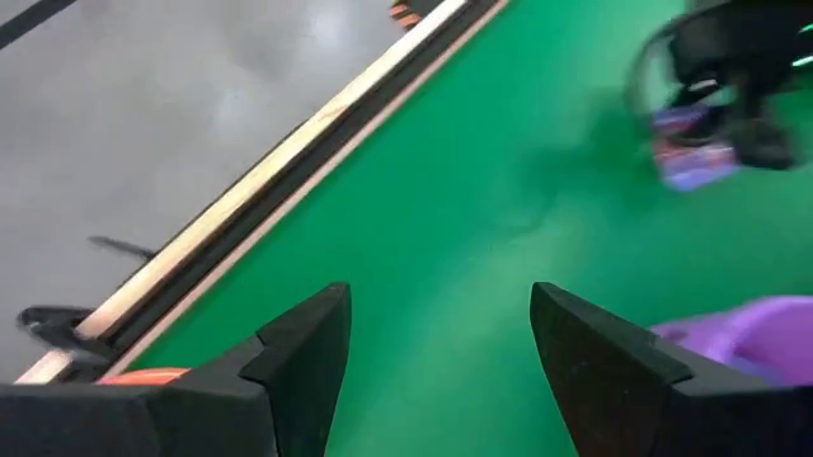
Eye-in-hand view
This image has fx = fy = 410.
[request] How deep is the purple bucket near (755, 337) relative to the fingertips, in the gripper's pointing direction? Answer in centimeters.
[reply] Looks like 19cm.
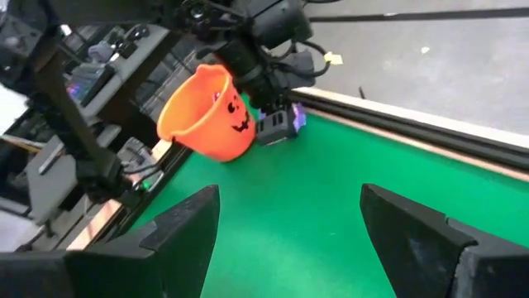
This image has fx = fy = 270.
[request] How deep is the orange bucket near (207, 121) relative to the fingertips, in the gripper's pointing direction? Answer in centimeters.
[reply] Looks like 32cm.
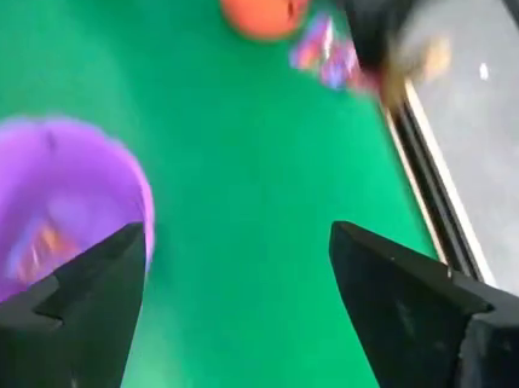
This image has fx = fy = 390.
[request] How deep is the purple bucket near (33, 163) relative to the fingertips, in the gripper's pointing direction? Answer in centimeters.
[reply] Looks like 25cm.
